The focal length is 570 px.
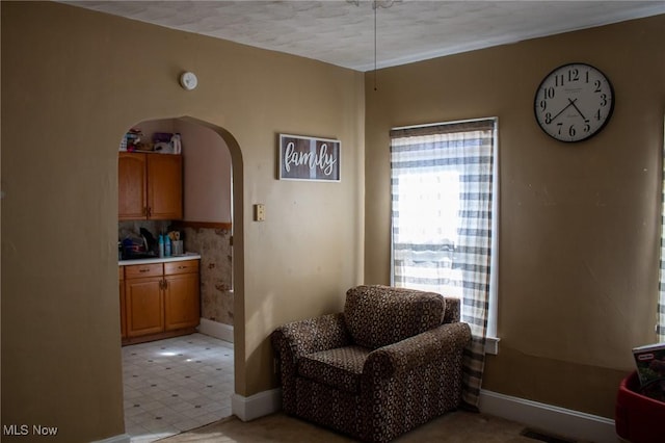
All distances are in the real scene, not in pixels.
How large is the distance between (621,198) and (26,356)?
130 inches

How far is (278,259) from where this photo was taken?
3977 millimetres

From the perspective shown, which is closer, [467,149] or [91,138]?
[91,138]

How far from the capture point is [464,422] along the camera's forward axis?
12.0 feet

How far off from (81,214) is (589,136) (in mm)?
2893

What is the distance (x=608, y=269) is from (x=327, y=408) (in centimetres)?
185

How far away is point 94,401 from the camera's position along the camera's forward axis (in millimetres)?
3105

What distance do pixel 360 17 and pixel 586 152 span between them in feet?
5.06

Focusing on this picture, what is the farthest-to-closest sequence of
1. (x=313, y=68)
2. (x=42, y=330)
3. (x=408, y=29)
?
(x=313, y=68)
(x=408, y=29)
(x=42, y=330)

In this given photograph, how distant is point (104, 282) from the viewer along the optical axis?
3.14 metres

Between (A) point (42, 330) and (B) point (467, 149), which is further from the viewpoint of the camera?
(B) point (467, 149)

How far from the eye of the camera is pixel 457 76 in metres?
3.96

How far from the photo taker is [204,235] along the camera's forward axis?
241 inches

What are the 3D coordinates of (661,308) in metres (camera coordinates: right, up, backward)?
(1.80, -0.47, -3.12)

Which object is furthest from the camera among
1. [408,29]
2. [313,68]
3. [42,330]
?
[313,68]

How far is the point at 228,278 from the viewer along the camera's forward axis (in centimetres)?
582

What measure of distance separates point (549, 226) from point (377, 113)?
159 centimetres

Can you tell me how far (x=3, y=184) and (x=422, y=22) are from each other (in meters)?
2.39

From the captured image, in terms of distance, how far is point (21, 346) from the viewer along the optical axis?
2857mm

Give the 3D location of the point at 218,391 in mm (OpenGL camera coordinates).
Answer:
(-860, -1284, -4324)

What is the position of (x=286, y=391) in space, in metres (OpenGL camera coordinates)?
(-0.31, -1.12, -3.77)

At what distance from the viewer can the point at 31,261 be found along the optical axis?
9.46 ft
